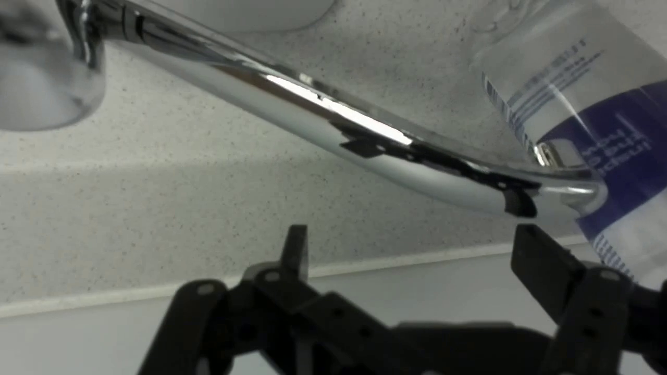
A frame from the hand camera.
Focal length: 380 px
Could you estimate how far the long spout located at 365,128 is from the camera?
13.9 cm

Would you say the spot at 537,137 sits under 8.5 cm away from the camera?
no

